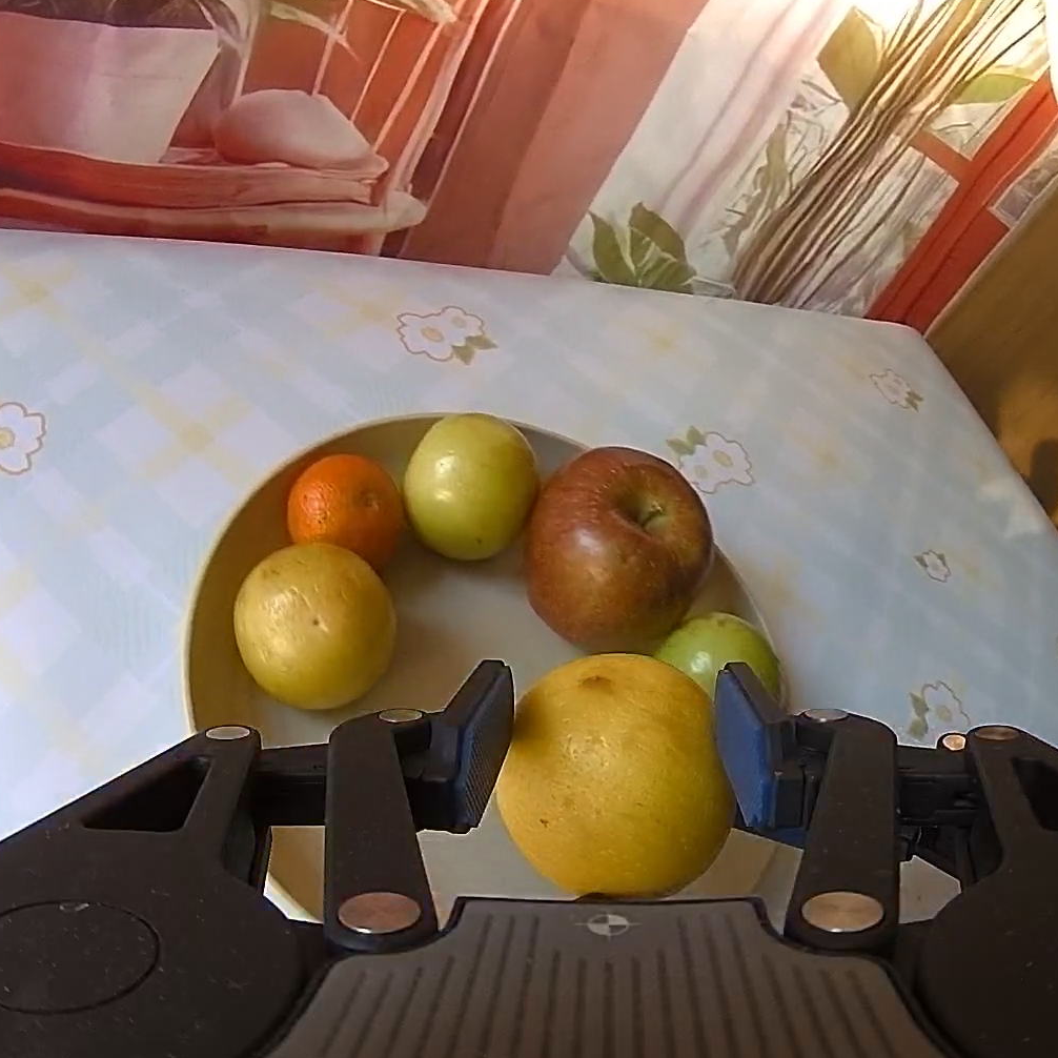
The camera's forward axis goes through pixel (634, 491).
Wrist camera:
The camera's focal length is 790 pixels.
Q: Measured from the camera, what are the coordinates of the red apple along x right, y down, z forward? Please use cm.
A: [0.3, 1.4, 23.5]
